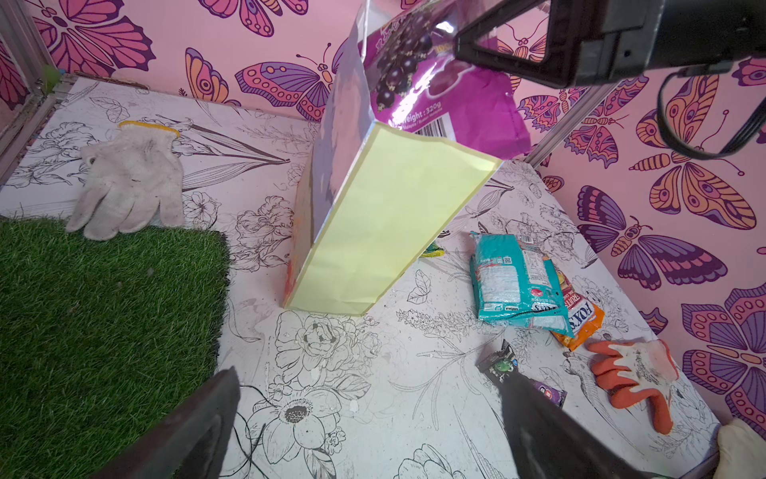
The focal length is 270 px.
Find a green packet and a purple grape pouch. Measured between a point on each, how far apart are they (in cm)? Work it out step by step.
Green packet: at (514, 278), depth ≈ 44.8 cm
Purple grape pouch: at (435, 95), depth ≈ 19.8 cm
Offset in the image plane ≈ 25.7 cm
Depth offset = 44.8 − 19.8 = 25.0 cm
Distance = √(offset in the image plane² + depth offset²) = √(25.7² + 25.0²) = 35.9 cm
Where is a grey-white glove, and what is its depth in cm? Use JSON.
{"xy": [137, 172], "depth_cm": 38.0}
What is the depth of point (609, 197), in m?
0.729
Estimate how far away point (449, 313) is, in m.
0.438
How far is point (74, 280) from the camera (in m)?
0.282
